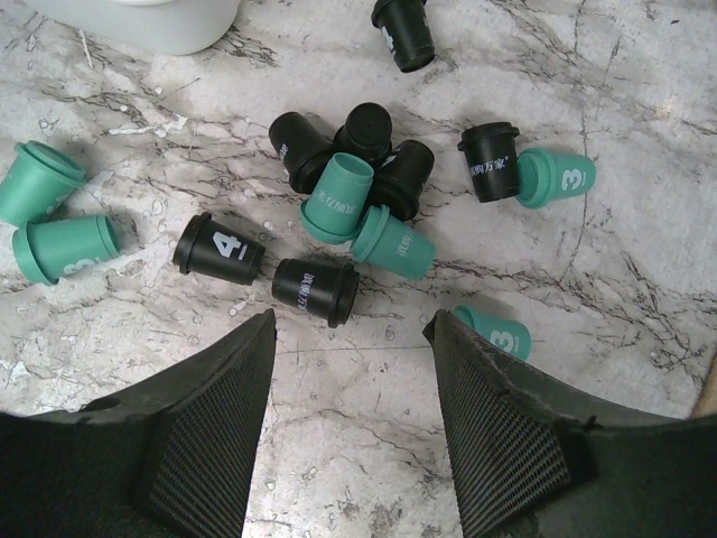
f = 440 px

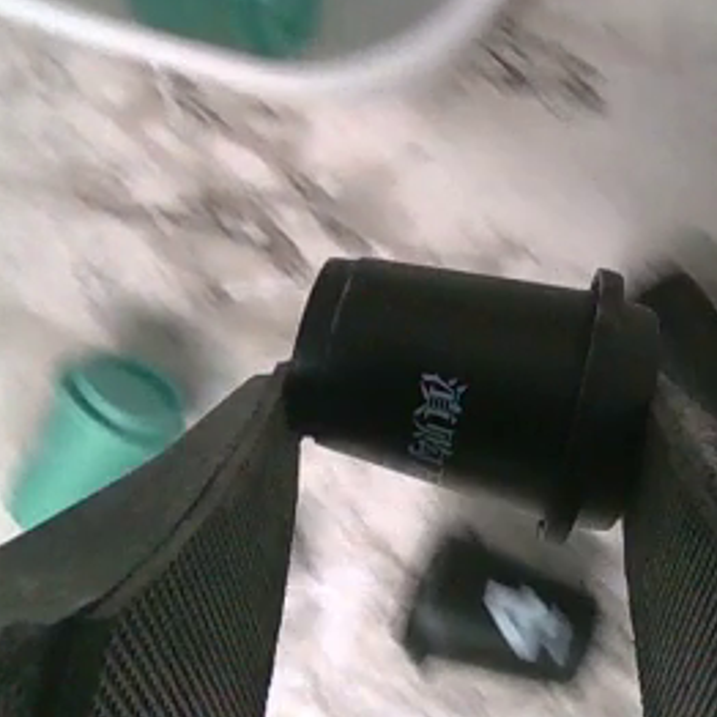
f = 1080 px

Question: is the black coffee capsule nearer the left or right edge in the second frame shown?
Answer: right

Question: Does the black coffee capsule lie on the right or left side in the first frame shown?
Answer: left

